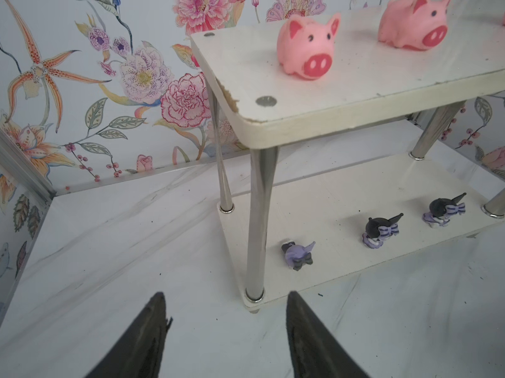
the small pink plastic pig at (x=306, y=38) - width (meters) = 0.035
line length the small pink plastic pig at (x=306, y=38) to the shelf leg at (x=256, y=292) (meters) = 0.281
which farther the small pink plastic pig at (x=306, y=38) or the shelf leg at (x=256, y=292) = shelf leg
